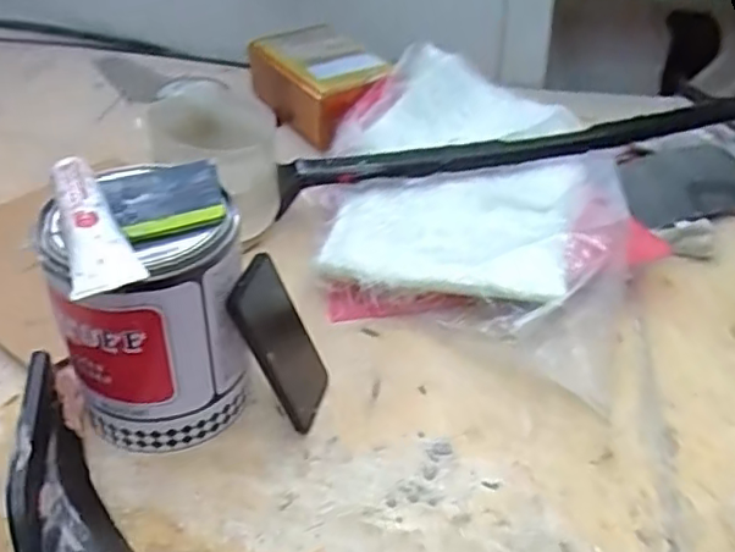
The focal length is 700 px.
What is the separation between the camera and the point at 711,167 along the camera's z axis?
1021mm

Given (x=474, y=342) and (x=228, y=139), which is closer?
(x=474, y=342)

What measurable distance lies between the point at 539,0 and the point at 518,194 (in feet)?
1.766

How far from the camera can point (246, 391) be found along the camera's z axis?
0.662m

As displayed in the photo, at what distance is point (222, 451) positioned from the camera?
650mm

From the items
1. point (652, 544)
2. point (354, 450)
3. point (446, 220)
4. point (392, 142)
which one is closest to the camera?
point (652, 544)

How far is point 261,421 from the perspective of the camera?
2.201 ft

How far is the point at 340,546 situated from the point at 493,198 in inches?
19.20

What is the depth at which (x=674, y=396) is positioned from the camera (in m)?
0.704

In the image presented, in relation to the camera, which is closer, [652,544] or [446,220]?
[652,544]

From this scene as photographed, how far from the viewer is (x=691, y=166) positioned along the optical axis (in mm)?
1008

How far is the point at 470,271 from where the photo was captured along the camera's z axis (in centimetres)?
79.4

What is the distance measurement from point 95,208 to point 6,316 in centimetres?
32.2

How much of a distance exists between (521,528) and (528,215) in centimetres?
40.9

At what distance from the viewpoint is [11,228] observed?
84.2 cm

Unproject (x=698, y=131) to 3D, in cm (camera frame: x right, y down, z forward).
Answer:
(51.0, -22.3, 107.6)

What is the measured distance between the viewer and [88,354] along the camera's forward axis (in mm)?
584

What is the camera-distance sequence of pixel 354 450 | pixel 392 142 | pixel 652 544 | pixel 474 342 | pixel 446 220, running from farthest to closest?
pixel 392 142
pixel 446 220
pixel 474 342
pixel 354 450
pixel 652 544

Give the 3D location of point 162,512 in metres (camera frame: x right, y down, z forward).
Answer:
(-0.175, 0.202, 0.598)

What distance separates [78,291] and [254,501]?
24.4cm

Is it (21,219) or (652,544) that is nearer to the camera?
(652,544)

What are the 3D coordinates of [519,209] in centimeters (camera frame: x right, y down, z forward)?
(19.2, -8.4, 88.4)

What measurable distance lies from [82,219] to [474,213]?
1.595 ft
